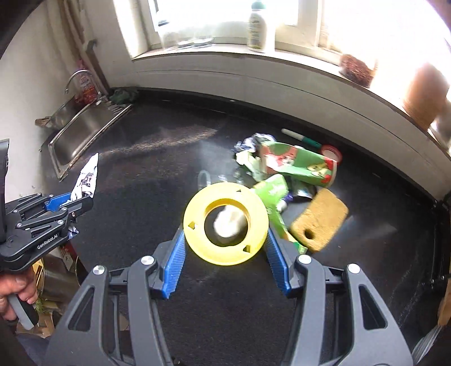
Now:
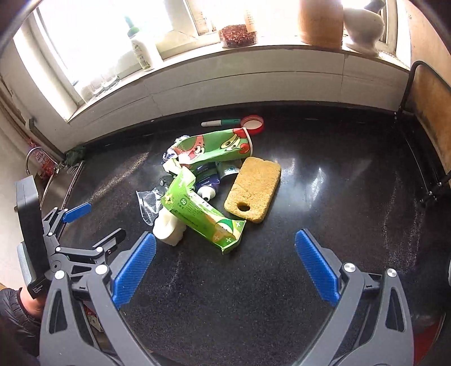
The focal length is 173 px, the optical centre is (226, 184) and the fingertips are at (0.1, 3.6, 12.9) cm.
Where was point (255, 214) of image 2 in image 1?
[318, 245]
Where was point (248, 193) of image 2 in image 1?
[317, 223]
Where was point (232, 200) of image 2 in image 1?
[302, 224]
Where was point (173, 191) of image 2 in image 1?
[261, 195]
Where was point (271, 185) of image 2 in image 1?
[337, 224]
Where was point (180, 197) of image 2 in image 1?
[266, 205]
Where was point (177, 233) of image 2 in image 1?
[239, 236]
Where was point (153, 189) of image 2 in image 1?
[220, 176]
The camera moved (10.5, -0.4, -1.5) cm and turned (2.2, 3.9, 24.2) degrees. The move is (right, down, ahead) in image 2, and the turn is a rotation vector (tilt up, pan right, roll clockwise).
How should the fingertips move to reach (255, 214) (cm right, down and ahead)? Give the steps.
In image 1: (318, 245)
Lens distortion: too large to triangulate
Depth ≈ 24.1 cm
Right of the camera ≈ 4.2 cm
Down from the camera ≈ 4.2 cm
Offset = (right, down, depth) - fingertips = (4.2, 4.2, 24.1) - (0.1, 3.6, 12.9) = (4.1, 0.6, 11.2) cm
Would the fingertips close on that exact spot? no
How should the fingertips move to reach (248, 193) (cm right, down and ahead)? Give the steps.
In image 1: (317, 223)
Lens distortion: too large to triangulate
Depth ≈ 25.8 cm
Right of the camera = (x - centre x) × depth / focal length = (248 - 226) × 25.8 / 173 = 3.3 cm
Down from the camera = (y - centre y) × depth / focal length = (193 - 184) × 25.8 / 173 = 1.3 cm
Offset = (right, down, depth) - fingertips = (3.3, 1.3, 25.8) - (0.1, 3.6, 12.9) = (3.2, -2.3, 12.9) cm
Would the fingertips close on that exact spot? no
